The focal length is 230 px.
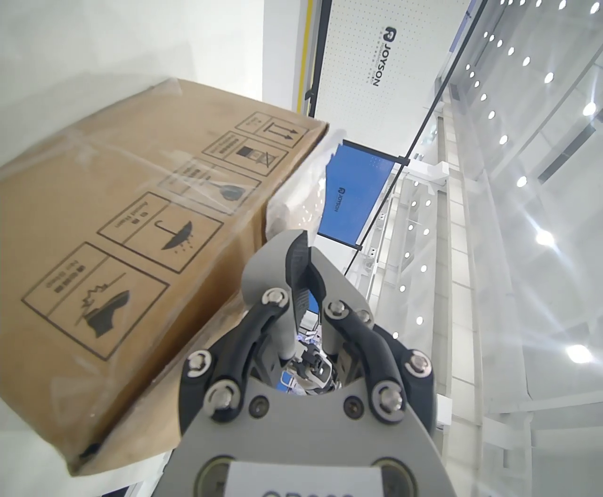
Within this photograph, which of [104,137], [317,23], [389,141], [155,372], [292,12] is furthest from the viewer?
[389,141]

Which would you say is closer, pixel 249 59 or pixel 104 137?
pixel 104 137

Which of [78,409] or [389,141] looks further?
[389,141]

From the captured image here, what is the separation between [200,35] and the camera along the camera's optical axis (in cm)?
21.5

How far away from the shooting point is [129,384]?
0.235 ft

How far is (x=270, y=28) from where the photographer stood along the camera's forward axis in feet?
4.121

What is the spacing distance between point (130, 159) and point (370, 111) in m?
2.309

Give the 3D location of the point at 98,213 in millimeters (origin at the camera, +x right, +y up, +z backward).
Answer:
(-103, 17, -105)

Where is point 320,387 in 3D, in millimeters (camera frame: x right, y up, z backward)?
(19, -210, -335)

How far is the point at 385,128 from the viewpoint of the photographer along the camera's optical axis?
81.26 inches

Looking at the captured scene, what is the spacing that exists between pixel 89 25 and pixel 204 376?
23.1cm

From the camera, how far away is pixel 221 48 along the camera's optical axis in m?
0.246

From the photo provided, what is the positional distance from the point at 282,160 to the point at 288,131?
0.039 metres

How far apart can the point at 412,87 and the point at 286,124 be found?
216.3 cm

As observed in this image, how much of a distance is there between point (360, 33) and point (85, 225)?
2.266 metres

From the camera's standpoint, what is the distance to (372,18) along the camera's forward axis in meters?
1.518

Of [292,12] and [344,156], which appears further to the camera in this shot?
[344,156]

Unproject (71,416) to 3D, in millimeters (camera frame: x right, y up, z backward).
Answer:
(-72, -51, -61)

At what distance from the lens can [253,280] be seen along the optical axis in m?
0.103

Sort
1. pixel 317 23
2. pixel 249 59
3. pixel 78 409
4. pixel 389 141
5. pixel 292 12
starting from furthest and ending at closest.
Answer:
pixel 389 141
pixel 317 23
pixel 292 12
pixel 249 59
pixel 78 409

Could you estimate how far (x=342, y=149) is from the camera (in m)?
2.357

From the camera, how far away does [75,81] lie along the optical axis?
139mm

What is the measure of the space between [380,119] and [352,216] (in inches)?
47.72
